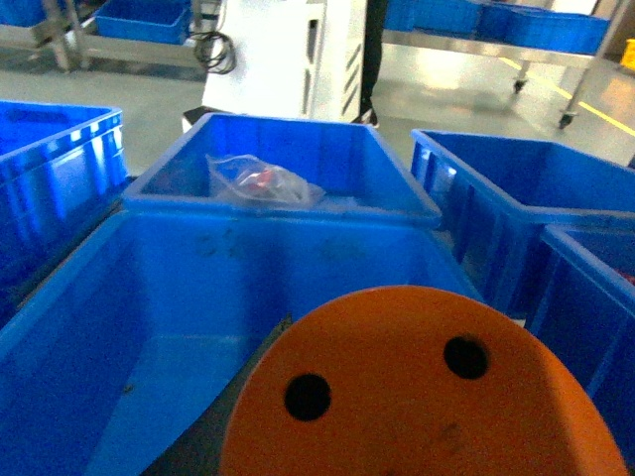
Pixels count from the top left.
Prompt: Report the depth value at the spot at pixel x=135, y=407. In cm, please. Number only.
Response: 38

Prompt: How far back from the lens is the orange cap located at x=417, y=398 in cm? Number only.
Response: 7

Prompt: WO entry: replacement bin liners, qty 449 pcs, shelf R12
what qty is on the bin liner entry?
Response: 449 pcs

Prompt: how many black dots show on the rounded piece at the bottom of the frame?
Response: There are two black dots on it.

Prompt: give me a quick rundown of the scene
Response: The wrist camera looks over several open blue bins, with a rounded orange piece with dark spots in the foreground. One bin further back holds some crumpled clear plastic. Behind the bins there's a white upright piece of equipment on a grey floor.

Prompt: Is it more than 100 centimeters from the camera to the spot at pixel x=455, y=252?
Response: no

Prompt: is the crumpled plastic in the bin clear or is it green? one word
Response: Clear

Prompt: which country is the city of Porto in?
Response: Portugal

